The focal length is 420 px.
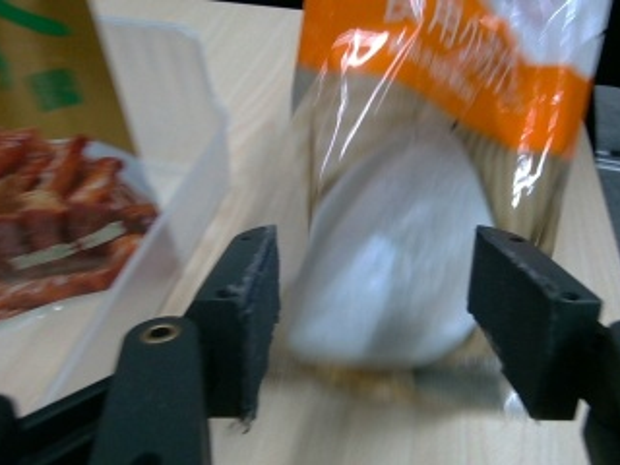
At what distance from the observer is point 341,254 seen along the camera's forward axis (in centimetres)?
15.1

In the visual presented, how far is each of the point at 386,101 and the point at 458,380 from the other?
12.7cm

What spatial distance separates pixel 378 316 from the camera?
0.150 metres

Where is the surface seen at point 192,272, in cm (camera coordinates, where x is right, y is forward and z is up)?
(-6.3, 23.2, -2.2)

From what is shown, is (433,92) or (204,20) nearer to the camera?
(433,92)

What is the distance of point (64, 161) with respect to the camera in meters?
0.168

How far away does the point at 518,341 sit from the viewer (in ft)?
0.256

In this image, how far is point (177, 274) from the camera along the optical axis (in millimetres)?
222

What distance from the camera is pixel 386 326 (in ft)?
0.492

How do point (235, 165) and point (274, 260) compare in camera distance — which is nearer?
point (274, 260)

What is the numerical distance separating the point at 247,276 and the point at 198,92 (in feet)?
0.628

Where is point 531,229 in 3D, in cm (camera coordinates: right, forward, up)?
(8.4, 15.2, 0.1)

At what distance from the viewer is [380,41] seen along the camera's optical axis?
0.506 feet

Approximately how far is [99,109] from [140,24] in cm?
9.8

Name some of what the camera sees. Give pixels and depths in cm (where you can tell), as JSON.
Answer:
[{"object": "tray", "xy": [175, 175]}, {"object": "bag", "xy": [413, 223], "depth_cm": 14.8}]

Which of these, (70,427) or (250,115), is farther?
(250,115)

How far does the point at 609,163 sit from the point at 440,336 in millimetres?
1338

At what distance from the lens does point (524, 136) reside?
0.483 feet
